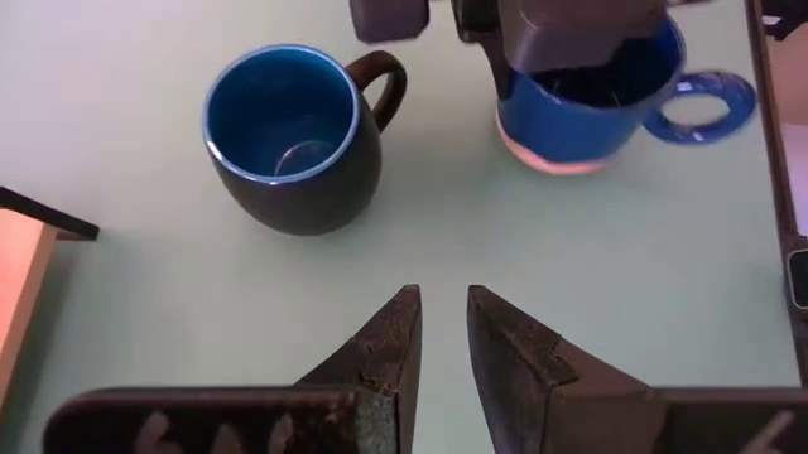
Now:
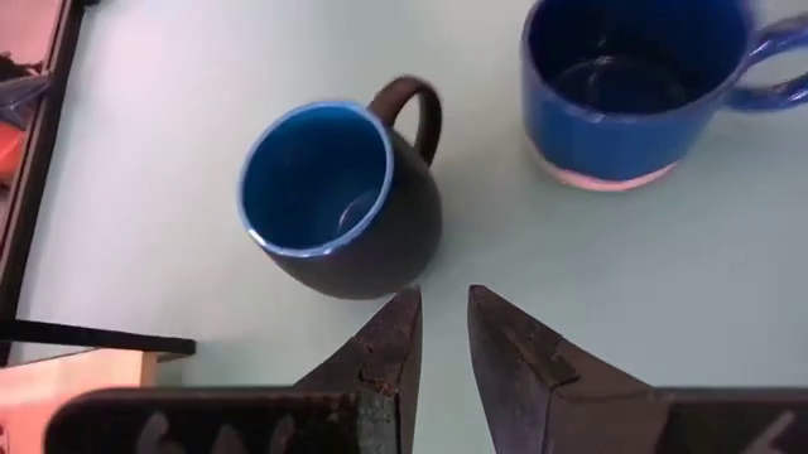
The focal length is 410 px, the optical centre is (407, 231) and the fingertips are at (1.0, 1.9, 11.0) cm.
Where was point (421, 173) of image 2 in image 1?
[373, 136]
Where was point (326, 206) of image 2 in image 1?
[275, 138]
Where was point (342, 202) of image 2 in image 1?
[291, 140]
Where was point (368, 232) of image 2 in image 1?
[318, 177]
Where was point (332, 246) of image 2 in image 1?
[281, 180]
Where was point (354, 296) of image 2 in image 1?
[284, 230]
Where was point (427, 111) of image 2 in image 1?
[392, 87]
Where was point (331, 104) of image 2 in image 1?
[315, 52]
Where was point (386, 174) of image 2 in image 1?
[350, 131]
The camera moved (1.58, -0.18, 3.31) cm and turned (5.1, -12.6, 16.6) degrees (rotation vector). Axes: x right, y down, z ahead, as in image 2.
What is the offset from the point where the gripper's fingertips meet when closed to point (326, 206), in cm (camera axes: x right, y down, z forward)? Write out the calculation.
Same point in image 1: (275, 138)
Lens distortion: small
Corrected for the turn = (275, 138) rotated by (-5.1, 12.6, -16.6) degrees = (355, 205)
Disparity in x = 355 − 326 = 29 px
Pixels from centre = 355 − 407 = -52 px
Depth = (focal length × move right − pixels from centre × move ahead) ÷ disparity = (410 × 1.58 − (-52) × 3.31) ÷ 29 = (647.8 − (-172.12)) ÷ 29 = 819.92 ÷ 29 = 28.3 cm
Right of the camera = (x − centre x) × depth ÷ focal length = (326 − 407) × 28.3 ÷ 410 = -5.6 cm
Down from the camera = (y − centre y) × depth ÷ focal length = (206 − 231) × 28.3 ÷ 410 = -1.7 cm
From the fingertips = (right, down, depth) − fingertips = (-5.6, -1.7, 28.3) − (1.0, 1.9, 11.0) = (-6.6, -3.6, 17.3) cm
If I closed now, would that point be between the fingertips? no
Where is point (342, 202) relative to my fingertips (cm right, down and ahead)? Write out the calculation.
Same point in image 1: (291, 140)
Lens distortion: small
Corrected for the turn = (291, 140) rotated by (-5.1, 12.6, -16.6) degrees = (369, 202)
Disparity in x = 369 − 342 = 27 px
Pixels from centre = 369 − 407 = -38 px
Depth = (focal length × move right − pixels from centre × move ahead) ÷ disparity = (410 × 1.58 − (-38) × 3.31) ÷ 27 = (647.8 − (-125.78)) ÷ 27 = 773.58 ÷ 27 = 28.7 cm
Right of the camera = (x − centre x) × depth ÷ focal length = (342 − 407) × 28.7 ÷ 410 = -4.5 cm
Down from the camera = (y − centre y) × depth ÷ focal length = (202 − 231) × 28.7 ÷ 410 = -2.0 cm
From the fingertips = (right, down, depth) − fingertips = (-4.5, -2.0, 28.7) − (1.0, 1.9, 11.0) = (-5.5, -3.9, 17.7) cm
If I closed now, would that point be between the fingertips? no
